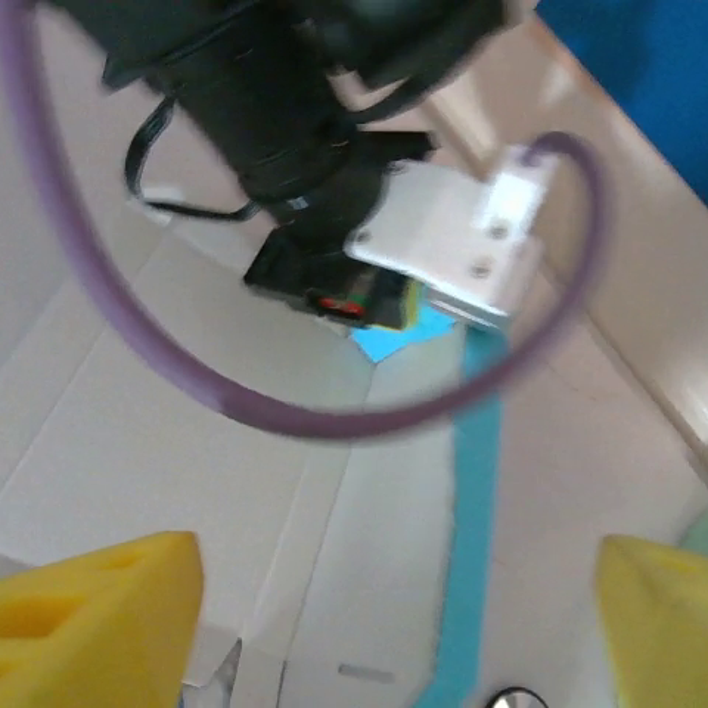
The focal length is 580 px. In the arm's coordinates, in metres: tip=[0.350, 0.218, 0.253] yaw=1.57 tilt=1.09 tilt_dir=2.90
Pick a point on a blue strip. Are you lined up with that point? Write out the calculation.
Blue strip: at (478, 424)
Spot straight below the gripper: (193, 664)
Offset right in the picture ≈ 0.169 m
Offset up in the picture ≈ 0.161 m
Picture right, in the arm's axes = (cos(yaw), sin(yaw)) = (cos(1.57), sin(1.57)) = (0.001, 1.000)
Picture up, in the arm's axes = (-sin(yaw), cos(yaw)) = (-1.000, 0.001)
Move = offset right × picture right + offset up × picture up = 0.169 × (0.001, 1.000) + 0.161 × (-1.000, 0.001) = (-0.161, 0.169) m
Target = tip + move = (0.350, 0.218) + (-0.161, 0.169) = (0.189, 0.387) m
Length of the move = √((-0.161)² + 0.169²) = 0.233 m
Lined up (within 0.02 m)? 0.233 ≥ 0.02, so no
